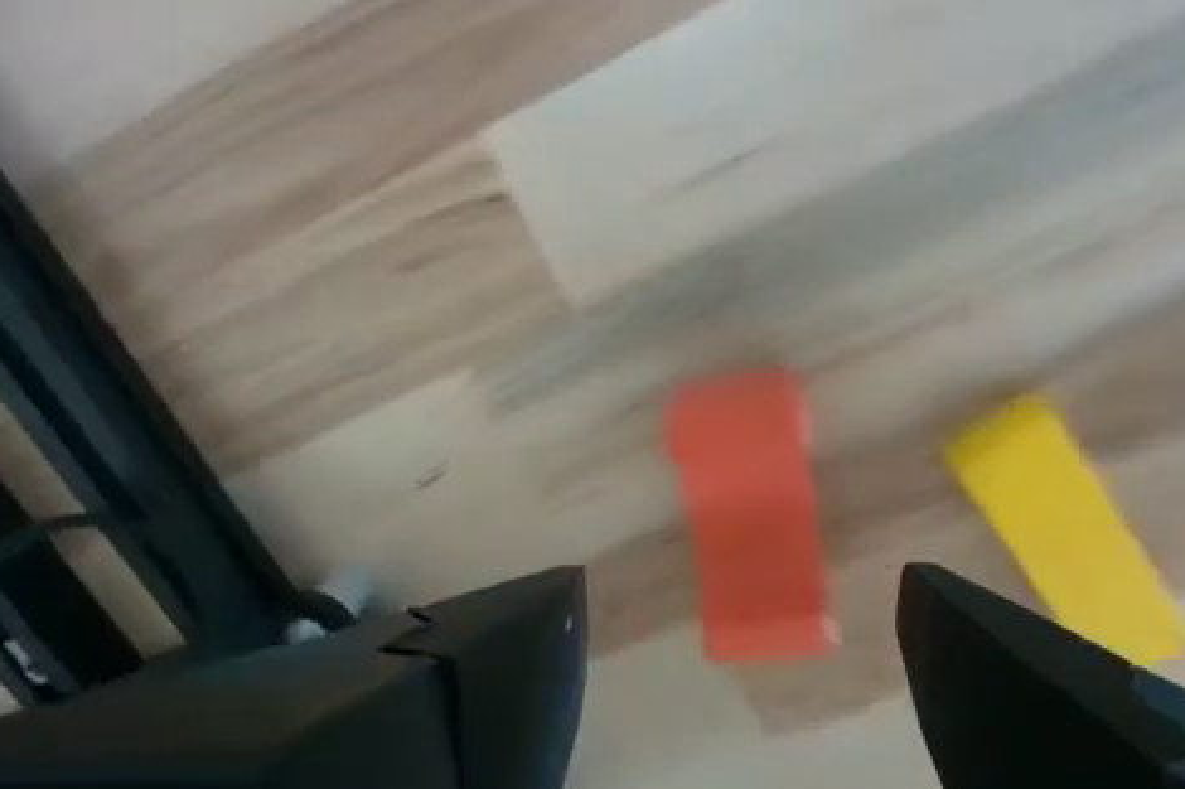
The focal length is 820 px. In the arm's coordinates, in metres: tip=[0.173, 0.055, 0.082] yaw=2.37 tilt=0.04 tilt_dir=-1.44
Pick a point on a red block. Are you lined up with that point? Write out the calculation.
Red block: pixel (739, 417)
Spot straight below the gripper: (727, 430)
Gap right in the image ≈ 0.003 m
Gap up in the image ≈ 0.003 m
Image right, in the arm's axes = (cos(yaw), sin(yaw)) = (cos(2.37), sin(2.37)) = (-0.717, 0.697)
Image up, in the arm's axes = (-sin(yaw), cos(yaw)) = (-0.697, -0.717)
Move = gap right × image right + gap up × image up = 0.003 × (-0.717, 0.697) + 0.003 × (-0.697, -0.717) = (-0.004, 0.000) m
Goal = tip + move = (0.173, 0.055) + (-0.004, 0.000) = (0.169, 0.055) m
Length of the move = √((-0.004)² + 0.000²) = 0.004 m
Lined up (within 0.02 m)? 0.004 < 0.02, so yes
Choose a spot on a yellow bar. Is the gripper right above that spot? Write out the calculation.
Yellow bar: pixel (1019, 462)
Spot straight below the gripper: (727, 430)
Gap right in the image ≈ 0.066 m
Gap up in the image ≈ -0.007 m
Image right, in the arm's axes = (cos(yaw), sin(yaw)) = (cos(2.37), sin(2.37)) = (-0.717, 0.697)
Image up, in the arm's axes = (-sin(yaw), cos(yaw)) = (-0.697, -0.717)
Move = gap right × image right + gap up × image up = 0.066 × (-0.717, 0.697) + (-0.007) × (-0.697, -0.717) = (-0.042, 0.051) m
Goal = tip + move = (0.173, 0.055) + (-0.042, 0.051) = (0.131, 0.106) m
Length of the move = √((-0.042)² + 0.051²) = 0.066 m
Lined up (within 0.02 m)? 0.066 ≥ 0.02, so no
